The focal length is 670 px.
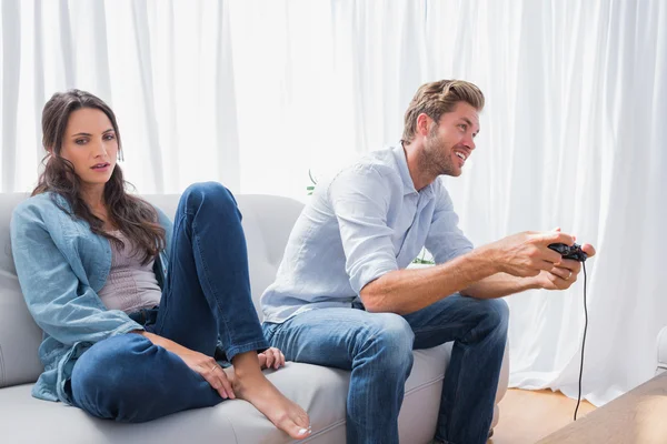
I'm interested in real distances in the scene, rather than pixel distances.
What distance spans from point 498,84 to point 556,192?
1.90 feet

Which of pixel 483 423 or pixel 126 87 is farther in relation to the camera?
pixel 126 87

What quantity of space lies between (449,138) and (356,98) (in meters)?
1.67

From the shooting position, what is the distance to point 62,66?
2.20 meters

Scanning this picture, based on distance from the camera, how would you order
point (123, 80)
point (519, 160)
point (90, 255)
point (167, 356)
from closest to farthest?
point (167, 356) < point (90, 255) < point (123, 80) < point (519, 160)

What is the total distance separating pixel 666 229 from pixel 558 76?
799 mm

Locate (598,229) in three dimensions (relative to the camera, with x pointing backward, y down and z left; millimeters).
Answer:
(-2752, 30, -1094)

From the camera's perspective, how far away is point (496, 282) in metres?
1.84

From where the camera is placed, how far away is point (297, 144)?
11.3 ft

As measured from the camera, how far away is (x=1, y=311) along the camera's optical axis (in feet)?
5.10

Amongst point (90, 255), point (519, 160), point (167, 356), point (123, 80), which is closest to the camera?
point (167, 356)

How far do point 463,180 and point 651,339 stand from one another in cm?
108

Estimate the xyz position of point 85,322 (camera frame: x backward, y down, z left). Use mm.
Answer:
(-1394, 210, 519)

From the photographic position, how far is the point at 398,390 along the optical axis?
58.7 inches

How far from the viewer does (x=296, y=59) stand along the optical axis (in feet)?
11.3

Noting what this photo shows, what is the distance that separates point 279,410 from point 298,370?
0.20 m

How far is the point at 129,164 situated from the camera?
247cm

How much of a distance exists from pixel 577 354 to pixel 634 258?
1.50ft

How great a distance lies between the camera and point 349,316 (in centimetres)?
161

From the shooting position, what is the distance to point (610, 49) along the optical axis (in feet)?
8.79

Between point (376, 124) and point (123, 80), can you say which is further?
point (376, 124)

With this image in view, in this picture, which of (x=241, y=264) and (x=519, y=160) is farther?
(x=519, y=160)

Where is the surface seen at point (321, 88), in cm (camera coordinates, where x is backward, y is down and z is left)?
(-357, -72, 6)
